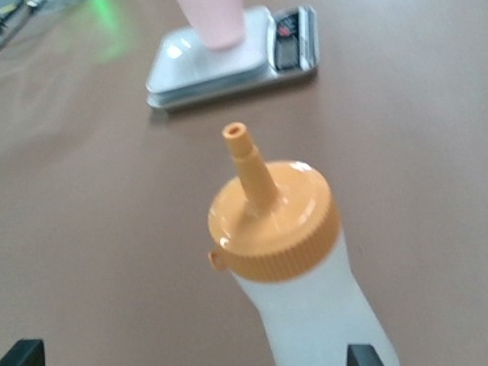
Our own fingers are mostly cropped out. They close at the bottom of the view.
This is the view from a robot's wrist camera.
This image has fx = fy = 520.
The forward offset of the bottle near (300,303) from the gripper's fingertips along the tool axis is 0.048 m.
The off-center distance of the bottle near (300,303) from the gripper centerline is 0.039 m to the right.
